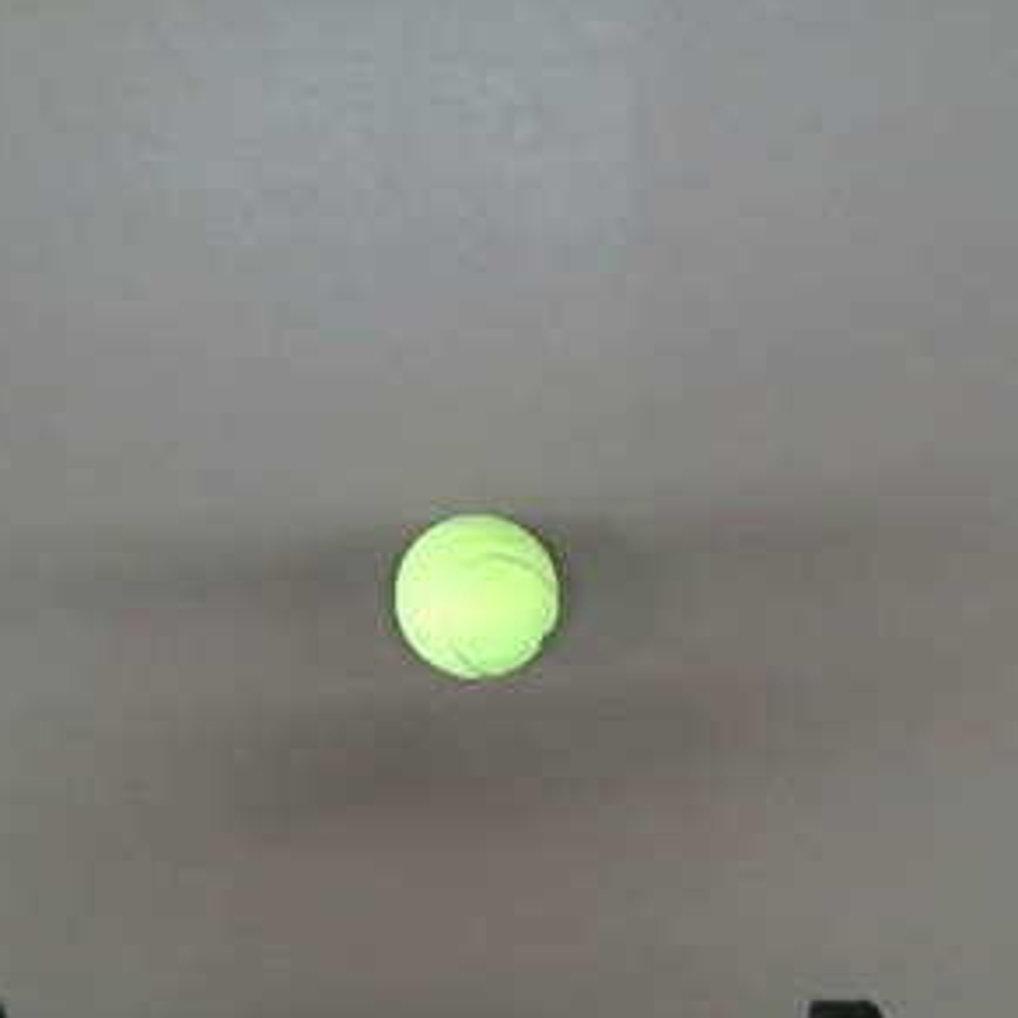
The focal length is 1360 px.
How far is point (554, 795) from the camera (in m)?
0.599
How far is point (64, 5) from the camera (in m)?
0.540
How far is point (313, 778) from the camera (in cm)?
59.6
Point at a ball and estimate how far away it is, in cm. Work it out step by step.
Pixel: (474, 585)
Endpoints: (477, 515), (477, 676)
Size in the image = 676 − 515 = 161 px
True size ≈ 6.4 cm
Depth = focal length × true size ÷ size in the image = 1360 × 6.4 ÷ 161 = 54.1 cm
